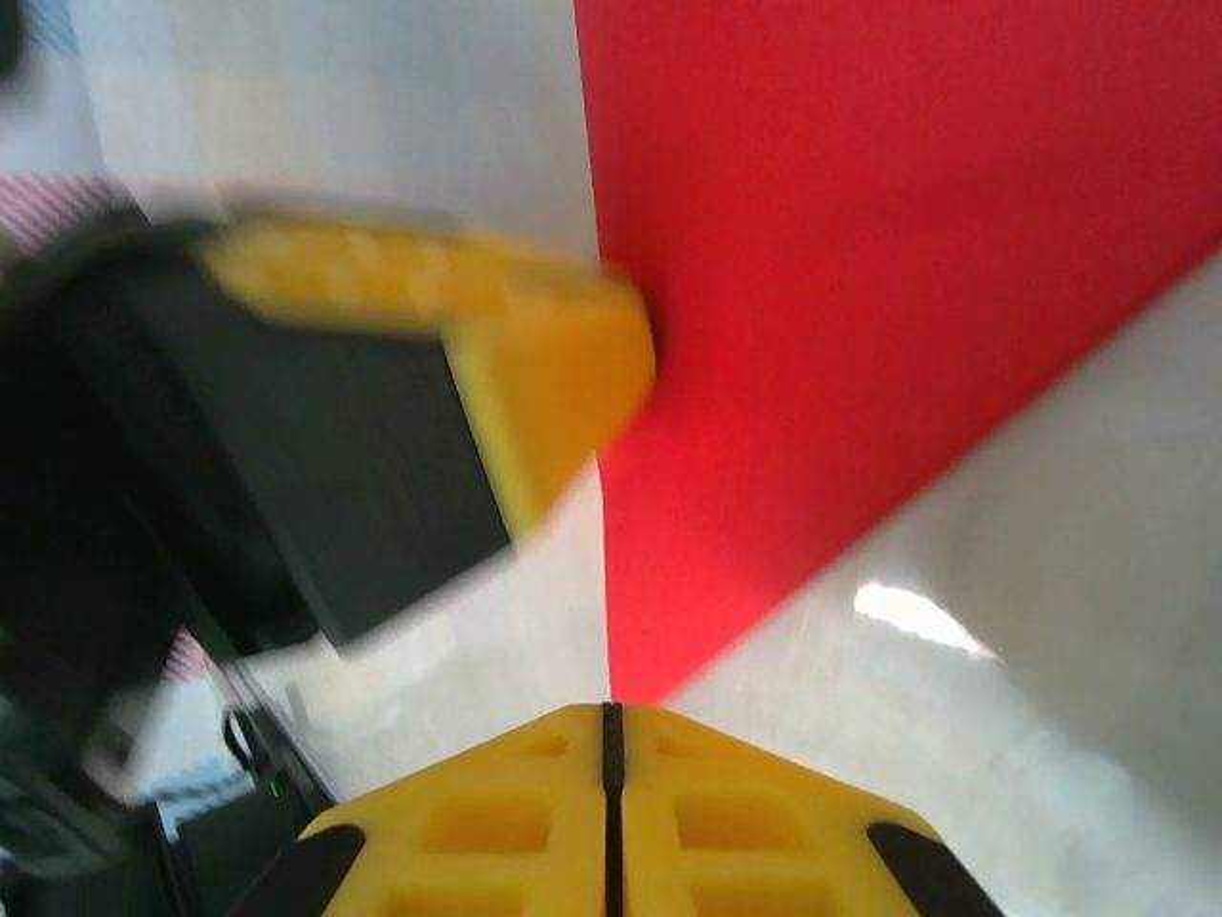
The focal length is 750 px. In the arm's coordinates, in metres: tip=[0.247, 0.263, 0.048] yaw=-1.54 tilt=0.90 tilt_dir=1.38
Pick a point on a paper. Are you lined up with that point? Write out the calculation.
Paper: at (860, 249)
Spot straight below the gripper: (804, 643)
Gap right in the image ~ 0.006 m
Gap up in the image ~ 0.058 m
Image right, in the arm's axes = (cos(yaw), sin(yaw)) = (cos(-1.54), sin(-1.54)) = (0.031, -1.000)
Image up, in the arm's axes = (-sin(yaw), cos(yaw)) = (1.000, 0.031)
Move = gap right * image right + gap up * image up = 0.006 * (0.031, -1.000) + 0.058 * (1.000, 0.031) = (0.058, -0.004) m
Goal = tip + move = (0.247, 0.263) + (0.058, -0.004) = (0.305, 0.259) m
Length of the move = sqrt(0.058**2 + (-0.004)**2) = 0.058 m
Lined up (within 0.02 m)? 0.058 >= 0.02, so no
